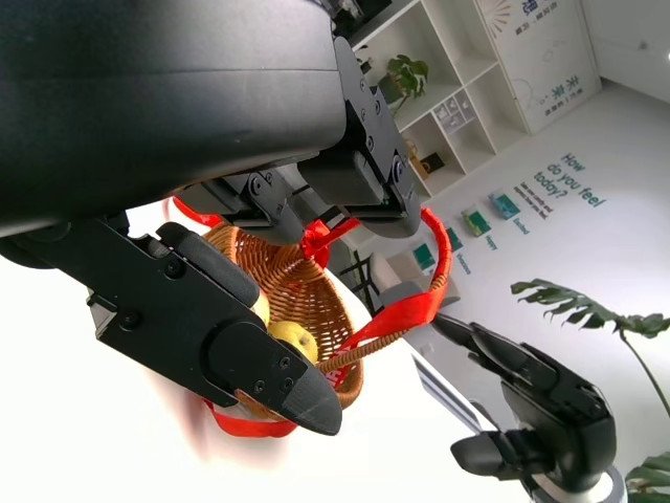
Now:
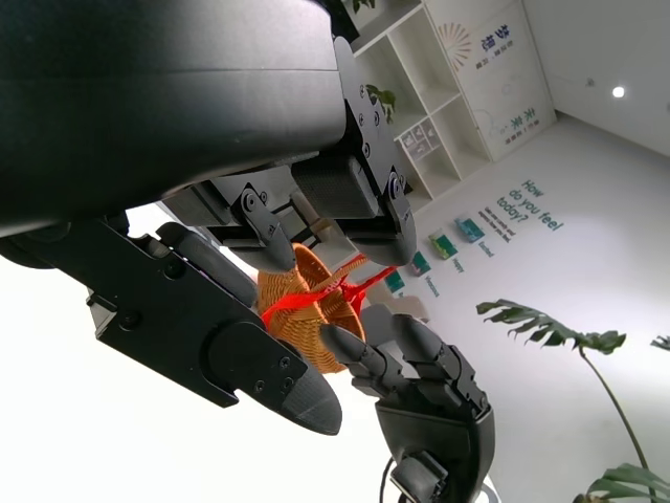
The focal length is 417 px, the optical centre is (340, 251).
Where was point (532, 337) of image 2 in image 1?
[569, 319]
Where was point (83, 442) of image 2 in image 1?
[114, 435]
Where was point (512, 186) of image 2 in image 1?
[551, 160]
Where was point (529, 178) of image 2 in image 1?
[569, 152]
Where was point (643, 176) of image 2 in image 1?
out of view
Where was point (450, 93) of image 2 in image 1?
[487, 62]
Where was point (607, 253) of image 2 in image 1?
[653, 231]
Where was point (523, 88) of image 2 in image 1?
[567, 54]
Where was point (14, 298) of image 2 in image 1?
[43, 286]
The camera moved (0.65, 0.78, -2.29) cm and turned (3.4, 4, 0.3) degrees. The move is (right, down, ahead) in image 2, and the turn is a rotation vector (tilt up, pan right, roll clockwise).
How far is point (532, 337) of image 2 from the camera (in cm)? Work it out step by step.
Match in image 1: (569, 319)
Lens distortion: small
Without the rotation = (569, 319) rotated by (-3.4, -4, -0.3) degrees = (535, 341)
Shift in y = 341 − 337 = 4 px, too small to triangulate
Depth ≈ 174.3 cm
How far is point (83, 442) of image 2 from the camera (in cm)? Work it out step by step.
Match in image 1: (114, 435)
Lens distortion: small
Without the rotation = (114, 435) rotated by (-3.4, -4, -0.3) degrees = (68, 475)
Shift in y = 475 − 442 = 33 px
Pixels from centre = 475 − 251 = 224 px
Depth = (focal length × move down − pixels from centre × move ahead) ÷ shift = (417 × 0.78 − 224 × (-2.29)) ÷ 33 = (325.26 − (-512.96)) ÷ 33 = 838.22 ÷ 33 = 25.4 cm
